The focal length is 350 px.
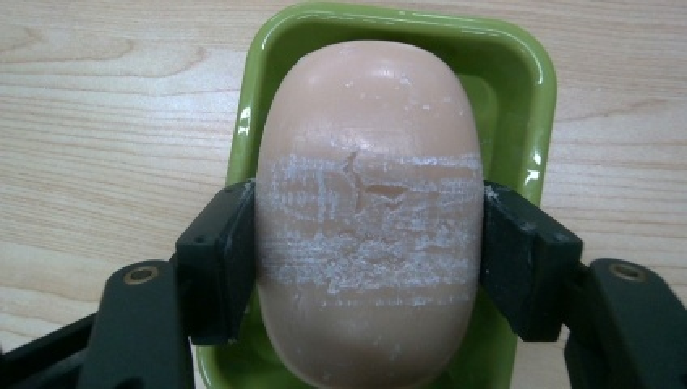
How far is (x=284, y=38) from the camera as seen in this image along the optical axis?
10.8cm

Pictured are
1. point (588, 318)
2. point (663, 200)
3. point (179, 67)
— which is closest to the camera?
point (588, 318)

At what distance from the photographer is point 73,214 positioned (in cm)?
15.4

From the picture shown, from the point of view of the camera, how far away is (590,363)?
0.063m

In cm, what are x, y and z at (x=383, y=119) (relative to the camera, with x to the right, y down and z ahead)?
(0.8, -1.5, 6.9)

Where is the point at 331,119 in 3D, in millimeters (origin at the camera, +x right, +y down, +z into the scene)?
(-2, -15, 69)

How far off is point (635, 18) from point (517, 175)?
89 mm

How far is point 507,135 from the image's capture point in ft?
0.356

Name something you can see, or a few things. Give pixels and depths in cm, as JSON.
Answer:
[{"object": "green soap dish", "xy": [535, 98], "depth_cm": 9.5}]

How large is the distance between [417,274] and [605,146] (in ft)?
0.352

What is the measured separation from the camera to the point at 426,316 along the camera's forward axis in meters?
0.070

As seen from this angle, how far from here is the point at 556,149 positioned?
0.131m

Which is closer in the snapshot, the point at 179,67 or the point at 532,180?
the point at 532,180

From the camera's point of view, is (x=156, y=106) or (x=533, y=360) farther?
(x=156, y=106)

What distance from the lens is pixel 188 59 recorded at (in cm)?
14.9

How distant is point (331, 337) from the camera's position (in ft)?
0.230

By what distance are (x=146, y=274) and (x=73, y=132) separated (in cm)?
13.3

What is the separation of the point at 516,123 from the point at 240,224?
83 millimetres
